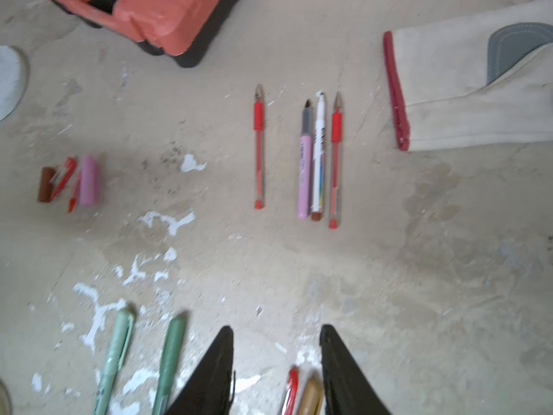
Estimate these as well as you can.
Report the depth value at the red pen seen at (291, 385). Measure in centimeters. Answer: 20.4
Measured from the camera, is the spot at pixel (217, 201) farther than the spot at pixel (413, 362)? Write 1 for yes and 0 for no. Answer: 1
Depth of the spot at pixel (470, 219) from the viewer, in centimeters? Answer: 21.4
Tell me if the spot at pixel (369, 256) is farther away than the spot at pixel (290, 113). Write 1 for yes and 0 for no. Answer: 0
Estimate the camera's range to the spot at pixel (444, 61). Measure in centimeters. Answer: 23.7
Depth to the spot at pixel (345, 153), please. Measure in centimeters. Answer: 24.4
